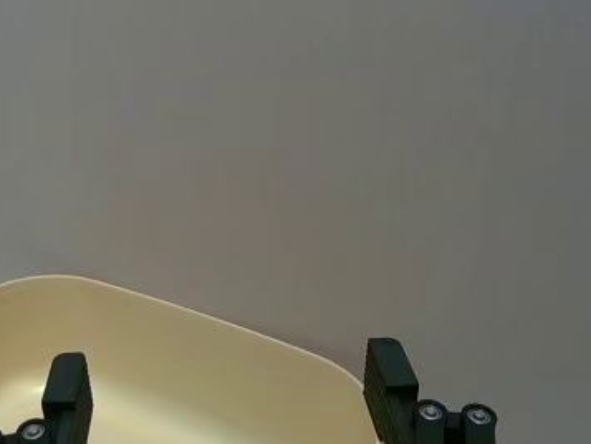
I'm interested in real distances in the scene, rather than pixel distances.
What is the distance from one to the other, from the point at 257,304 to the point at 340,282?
2.01 inches

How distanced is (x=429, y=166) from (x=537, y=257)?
6.0 cm

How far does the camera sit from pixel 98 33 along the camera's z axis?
0.317m

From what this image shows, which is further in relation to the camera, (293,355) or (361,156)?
(293,355)

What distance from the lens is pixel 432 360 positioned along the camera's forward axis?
332 mm

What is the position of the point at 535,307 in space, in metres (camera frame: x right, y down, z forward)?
(0.106, 0.038, 0.303)

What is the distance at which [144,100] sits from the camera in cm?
32.5

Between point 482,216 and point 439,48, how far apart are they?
2.95 inches

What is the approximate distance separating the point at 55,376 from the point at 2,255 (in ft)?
0.926

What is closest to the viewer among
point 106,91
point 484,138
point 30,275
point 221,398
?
point 484,138

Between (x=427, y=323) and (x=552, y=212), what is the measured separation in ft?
0.260

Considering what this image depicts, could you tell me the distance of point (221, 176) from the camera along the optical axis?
12.94 inches

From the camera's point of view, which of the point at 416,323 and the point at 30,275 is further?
the point at 30,275

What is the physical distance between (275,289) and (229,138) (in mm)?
84

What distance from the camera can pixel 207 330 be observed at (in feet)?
1.170

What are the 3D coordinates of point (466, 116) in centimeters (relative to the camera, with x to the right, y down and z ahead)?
(6.9, -4.3, 27.9)

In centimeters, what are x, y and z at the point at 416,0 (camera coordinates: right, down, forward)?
(4.7, -8.8, 26.5)

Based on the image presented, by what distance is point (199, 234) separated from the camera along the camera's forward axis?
13.72 inches

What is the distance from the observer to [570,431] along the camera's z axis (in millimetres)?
322

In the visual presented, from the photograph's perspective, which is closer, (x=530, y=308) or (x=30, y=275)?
(x=530, y=308)

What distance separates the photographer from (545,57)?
10.24 inches

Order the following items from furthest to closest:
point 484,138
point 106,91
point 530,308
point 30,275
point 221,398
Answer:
point 30,275 > point 221,398 > point 106,91 > point 530,308 > point 484,138

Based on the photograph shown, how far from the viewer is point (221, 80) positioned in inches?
12.07
